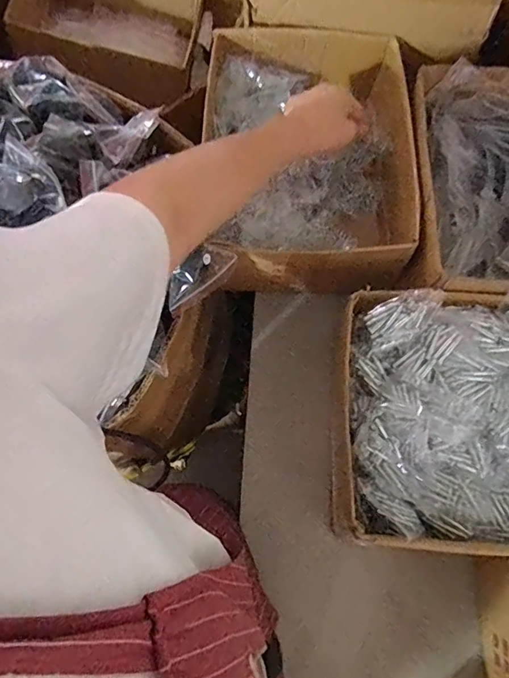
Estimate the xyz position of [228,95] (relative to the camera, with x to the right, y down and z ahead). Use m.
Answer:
(-0.035, -0.325, 0.606)

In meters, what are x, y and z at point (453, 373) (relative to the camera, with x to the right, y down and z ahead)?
(0.198, 0.035, 0.451)

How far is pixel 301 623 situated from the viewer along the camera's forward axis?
486 millimetres

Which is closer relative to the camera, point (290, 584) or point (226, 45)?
point (290, 584)

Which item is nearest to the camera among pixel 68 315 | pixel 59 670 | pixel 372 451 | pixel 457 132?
pixel 59 670

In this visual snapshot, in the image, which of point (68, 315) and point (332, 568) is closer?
point (68, 315)

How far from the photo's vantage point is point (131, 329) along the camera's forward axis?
29.5 cm

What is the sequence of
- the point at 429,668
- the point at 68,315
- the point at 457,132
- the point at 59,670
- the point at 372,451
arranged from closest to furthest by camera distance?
the point at 59,670, the point at 68,315, the point at 372,451, the point at 429,668, the point at 457,132

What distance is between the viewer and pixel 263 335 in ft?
1.946

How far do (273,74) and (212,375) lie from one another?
50.3cm

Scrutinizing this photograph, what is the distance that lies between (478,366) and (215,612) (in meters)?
0.344

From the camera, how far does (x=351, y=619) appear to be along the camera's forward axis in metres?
0.494

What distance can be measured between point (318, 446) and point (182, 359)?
0.185m

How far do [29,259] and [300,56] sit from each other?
22.49 inches

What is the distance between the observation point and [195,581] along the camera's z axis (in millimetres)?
233

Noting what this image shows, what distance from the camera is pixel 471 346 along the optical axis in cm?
44.6

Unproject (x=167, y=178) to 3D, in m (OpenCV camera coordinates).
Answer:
(-0.071, -0.130, 0.367)

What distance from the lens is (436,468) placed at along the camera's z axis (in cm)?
43.9

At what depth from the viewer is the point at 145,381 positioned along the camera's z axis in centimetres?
44.7

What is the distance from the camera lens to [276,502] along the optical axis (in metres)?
0.506

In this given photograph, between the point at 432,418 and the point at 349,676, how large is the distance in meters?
0.290

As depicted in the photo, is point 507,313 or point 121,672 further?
point 507,313

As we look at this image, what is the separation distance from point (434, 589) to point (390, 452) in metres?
0.189
